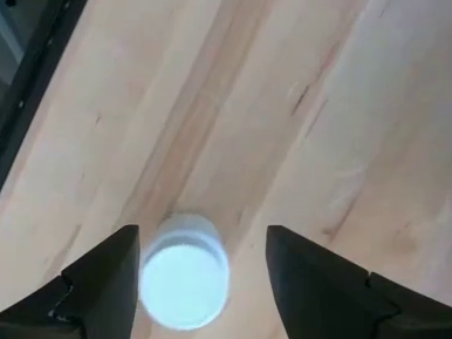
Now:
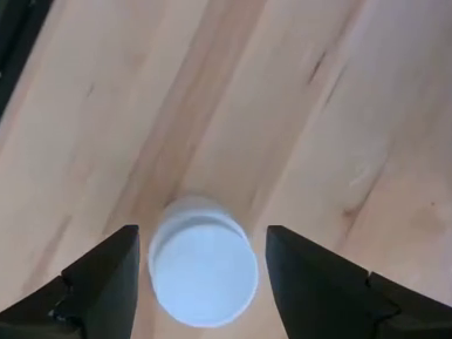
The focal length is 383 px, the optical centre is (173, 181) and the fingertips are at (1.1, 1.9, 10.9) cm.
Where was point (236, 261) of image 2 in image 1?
[210, 276]
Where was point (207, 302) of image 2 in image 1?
[185, 308]
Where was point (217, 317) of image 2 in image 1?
[193, 320]
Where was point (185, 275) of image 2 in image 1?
[170, 283]
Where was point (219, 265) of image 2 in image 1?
[198, 278]
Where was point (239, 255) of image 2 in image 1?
[213, 270]
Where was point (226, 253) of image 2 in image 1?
[202, 269]
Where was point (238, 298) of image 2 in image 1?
[211, 306]
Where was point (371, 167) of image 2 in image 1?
[350, 190]
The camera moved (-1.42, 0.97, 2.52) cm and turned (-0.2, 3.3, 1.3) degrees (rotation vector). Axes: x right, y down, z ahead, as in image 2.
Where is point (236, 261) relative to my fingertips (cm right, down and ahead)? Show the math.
Match in image 1: (210, 276)
Lens distortion: small
Without the rotation = (210, 276) rotated by (0.2, -3.3, -1.3) degrees = (190, 274)
Parallax in x = 190 - 236 = -46 px
Pixels from centre = 190 - 173 = 17 px
Depth = (focal length · move right - pixels from centre · move ahead) / parallax = (383 · (-1.42) - 17 · 2.52) / (-46) = (-543.86 - 42.84) / (-46) = -586.7 / (-46) = 12.8 cm
Right of the camera = (x - centre x) · depth / focal length = (236 - 173) · 12.8 / 383 = 2.1 cm
Down from the camera = (y - centre y) · depth / focal length = (261 - 181) · 12.8 / 383 = 2.7 cm
Offset = (right, down, depth) - fingertips = (2.1, 2.7, 12.8) - (1.1, 1.9, 10.9) = (1.0, 0.8, 1.9) cm
Is that point where the fingertips would close? maybe
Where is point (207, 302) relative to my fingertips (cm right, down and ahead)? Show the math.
Match in image 1: (185, 308)
Lens distortion: small
Without the rotation = (185, 308) rotated by (0.2, -3.3, -1.3) degrees = (166, 306)
Parallax in x = 166 - 207 = -41 px
Pixels from centre = 166 - 173 = -7 px
Depth = (focal length · move right - pixels from centre · move ahead) / parallax = (383 · (-1.42) - (-7) · 2.52) / (-41) = (-543.86 - (-17.64)) / (-41) = -526.22 / (-41) = 12.8 cm
Right of the camera = (x - centre x) · depth / focal length = (207 - 173) · 12.8 / 383 = 1.1 cm
Down from the camera = (y - centre y) · depth / focal length = (302 - 181) · 12.8 / 383 = 4.0 cm
Offset = (right, down, depth) - fingertips = (1.1, 4.0, 12.8) - (1.1, 1.9, 10.9) = (0.0, 2.1, 1.9) cm
Is that point where the fingertips would close? no
